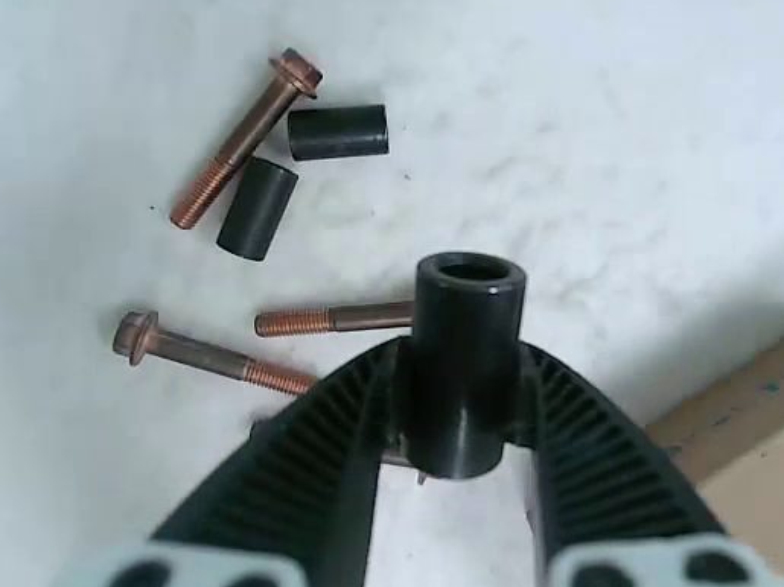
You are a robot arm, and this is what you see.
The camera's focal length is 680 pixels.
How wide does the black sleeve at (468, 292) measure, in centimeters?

2.0

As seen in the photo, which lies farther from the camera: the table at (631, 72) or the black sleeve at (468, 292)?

table

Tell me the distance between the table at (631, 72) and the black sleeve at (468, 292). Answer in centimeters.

17.1

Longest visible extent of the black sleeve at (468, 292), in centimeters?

4.3

